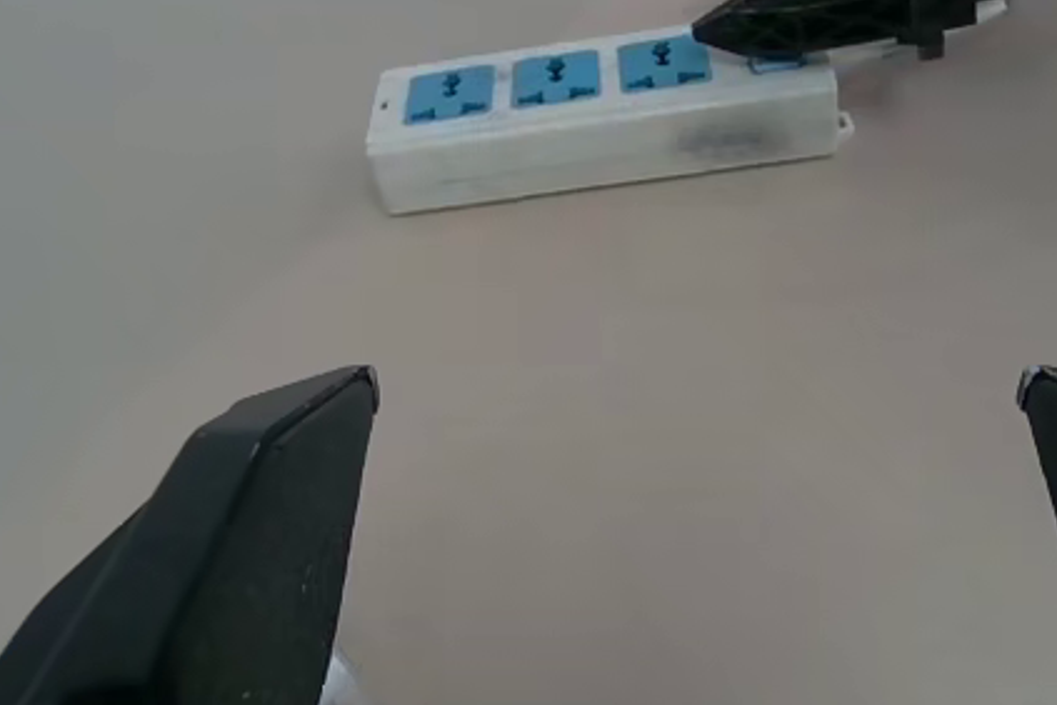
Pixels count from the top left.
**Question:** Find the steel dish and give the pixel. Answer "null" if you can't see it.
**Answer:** null

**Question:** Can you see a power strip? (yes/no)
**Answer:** yes

